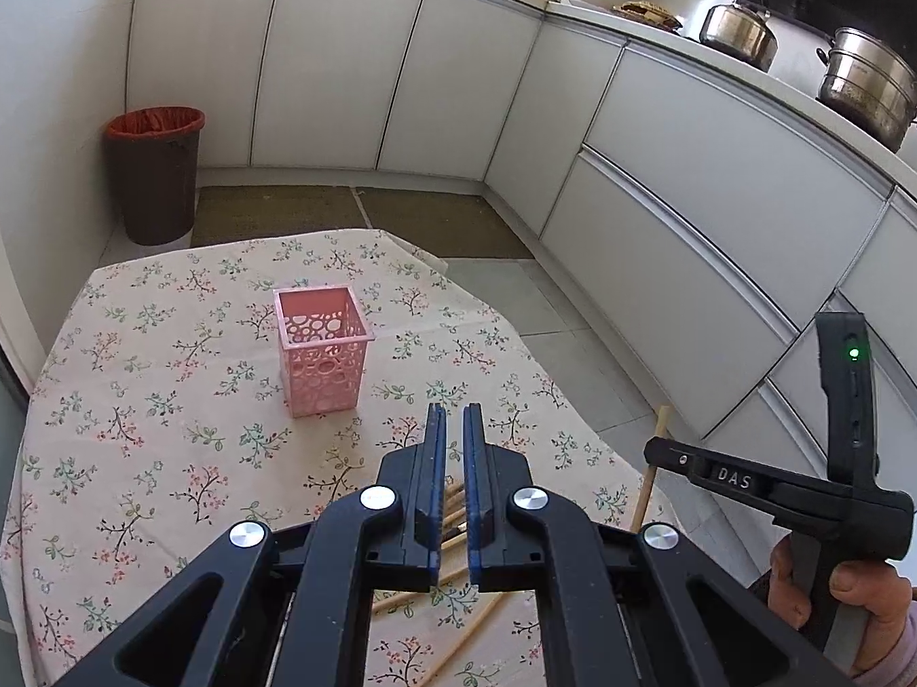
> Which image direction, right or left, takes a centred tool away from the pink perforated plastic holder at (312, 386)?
right
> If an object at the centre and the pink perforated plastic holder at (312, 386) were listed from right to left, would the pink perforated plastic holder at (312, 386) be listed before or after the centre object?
after
